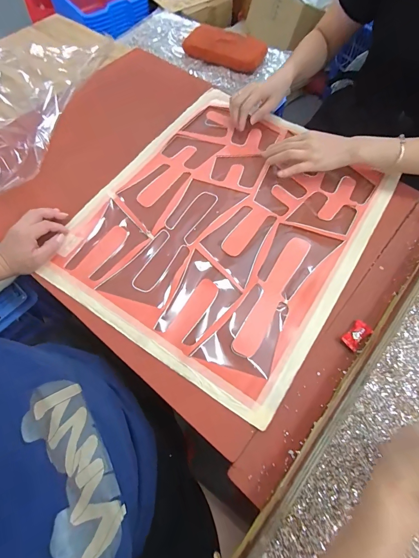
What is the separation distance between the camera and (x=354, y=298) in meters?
0.500

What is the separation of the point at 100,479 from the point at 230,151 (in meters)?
0.601

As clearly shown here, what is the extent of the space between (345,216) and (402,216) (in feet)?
0.343

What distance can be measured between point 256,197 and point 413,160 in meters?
0.279

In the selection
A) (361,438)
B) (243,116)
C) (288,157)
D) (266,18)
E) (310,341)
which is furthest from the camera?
(266,18)

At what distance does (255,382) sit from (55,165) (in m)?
0.567

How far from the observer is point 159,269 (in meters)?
0.521

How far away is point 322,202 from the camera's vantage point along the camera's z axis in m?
0.584

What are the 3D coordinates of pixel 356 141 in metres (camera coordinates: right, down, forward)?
(0.265, -0.250, 0.550)

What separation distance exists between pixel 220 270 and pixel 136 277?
14.4cm

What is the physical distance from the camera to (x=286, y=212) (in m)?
0.574

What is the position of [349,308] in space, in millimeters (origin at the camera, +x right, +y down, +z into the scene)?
(226, 48, 492)

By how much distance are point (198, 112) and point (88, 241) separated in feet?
1.303

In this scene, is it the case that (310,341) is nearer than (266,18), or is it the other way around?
(310,341)

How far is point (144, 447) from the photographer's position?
1.531 ft

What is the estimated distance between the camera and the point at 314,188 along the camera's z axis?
597mm

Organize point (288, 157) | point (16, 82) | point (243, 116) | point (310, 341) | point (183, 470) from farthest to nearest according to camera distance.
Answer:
point (16, 82) → point (243, 116) → point (288, 157) → point (183, 470) → point (310, 341)

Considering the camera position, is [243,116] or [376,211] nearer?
[376,211]

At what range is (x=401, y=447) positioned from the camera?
0.319 m

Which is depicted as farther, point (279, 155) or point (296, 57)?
point (296, 57)

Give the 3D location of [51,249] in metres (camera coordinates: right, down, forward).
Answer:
(-0.270, -0.051, 0.520)

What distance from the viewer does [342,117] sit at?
788 millimetres

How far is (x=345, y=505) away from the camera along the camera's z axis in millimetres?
365
